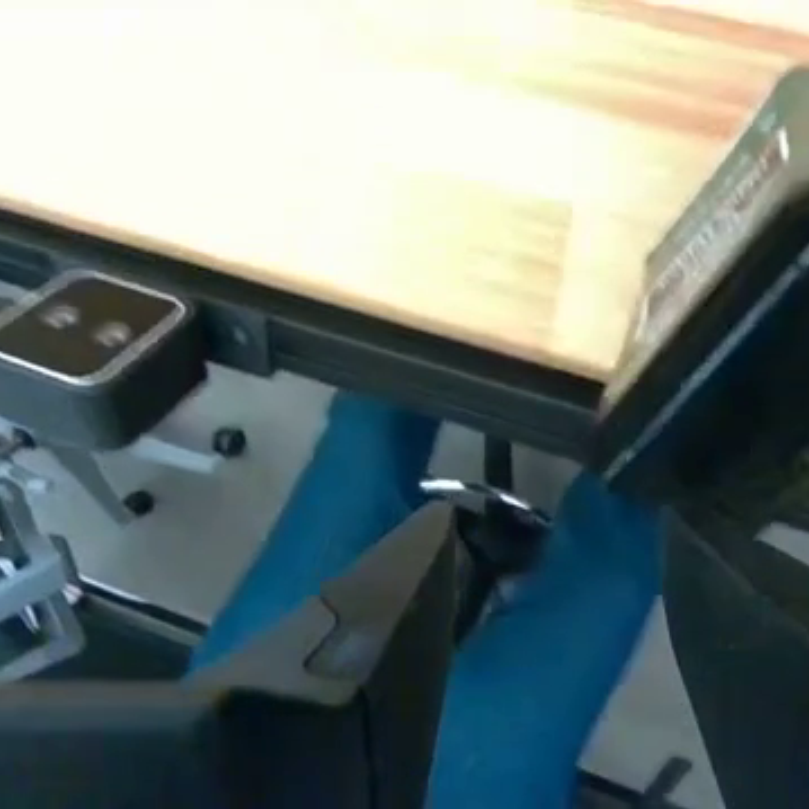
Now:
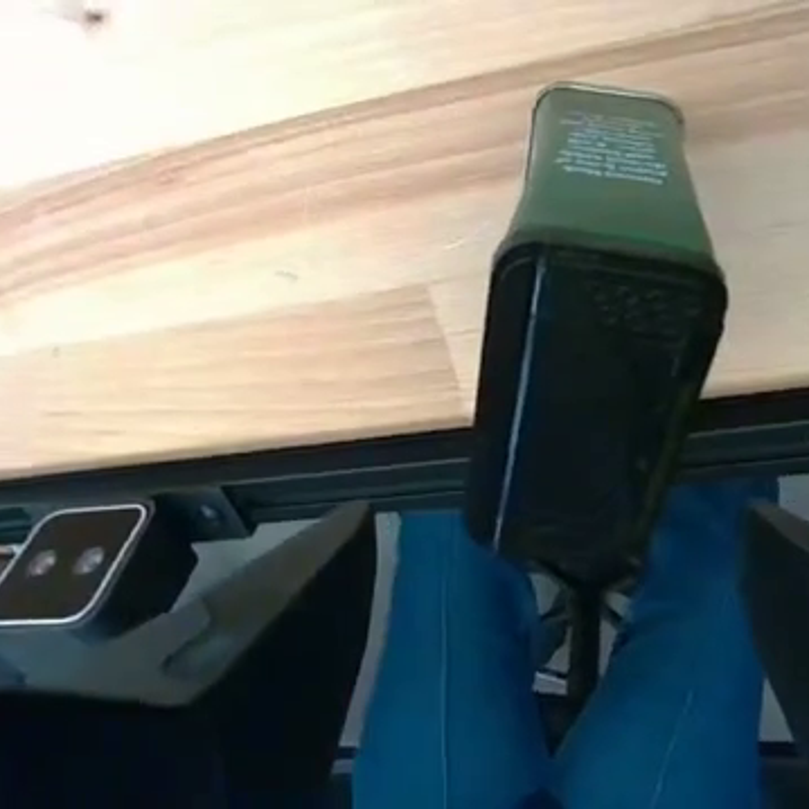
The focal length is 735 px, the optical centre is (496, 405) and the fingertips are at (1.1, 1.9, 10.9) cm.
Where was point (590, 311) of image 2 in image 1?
out of view
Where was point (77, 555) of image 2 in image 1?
[99, 323]
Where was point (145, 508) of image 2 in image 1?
[183, 306]
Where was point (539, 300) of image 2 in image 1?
out of view
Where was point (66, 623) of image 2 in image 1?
[71, 383]
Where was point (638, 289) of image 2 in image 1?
out of view
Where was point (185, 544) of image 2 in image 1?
[201, 356]
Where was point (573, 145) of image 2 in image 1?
out of view
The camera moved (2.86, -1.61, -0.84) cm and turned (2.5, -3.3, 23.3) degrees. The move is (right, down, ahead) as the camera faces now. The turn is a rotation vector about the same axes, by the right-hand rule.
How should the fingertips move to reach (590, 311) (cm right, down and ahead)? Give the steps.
In image 1: out of view, so can't triangulate
Depth by eye ≈ 9.6 cm
Right of the camera = (x - centre x) × depth / focal length = (590 - 496) × 9.6 / 735 = 1.2 cm
Down from the camera = (y - centre y) × depth / focal length = (311 - 405) × 9.6 / 735 = -1.2 cm
From the fingertips = (right, down, depth) - fingertips = (1.2, -1.2, 9.6) - (1.1, 1.9, 10.9) = (0.1, -3.1, -1.3) cm
If I closed now, would that point be between the fingertips? no
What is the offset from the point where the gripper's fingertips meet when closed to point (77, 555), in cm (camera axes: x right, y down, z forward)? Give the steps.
In image 1: (99, 323)
Lens distortion: small
Without the rotation = (99, 323) rotated by (-2.5, 3.3, -23.3) degrees = (157, 507)
Disparity in x = 157 - 77 = 80 px
Pixels from centre = 157 - 496 = -339 px
Depth = (focal length × move right - pixels from centre × move ahead) / disparity = (735 × 2.86 - (-339) × (-0.84)) / 80 = (2102.1 - 284.76) / 80 = 1817.34 / 80 = 22.7 cm
Right of the camera = (x - centre x) × depth / focal length = (77 - 496) × 22.7 / 735 = -12.9 cm
Down from the camera = (y - centre y) × depth / focal length = (555 - 405) × 22.7 / 735 = 4.6 cm
From the fingertips = (right, down, depth) - fingertips = (-12.9, 4.6, 22.7) - (1.1, 1.9, 10.9) = (-14.0, 2.7, 11.8) cm
If I closed now, would that point be between the fingertips? no
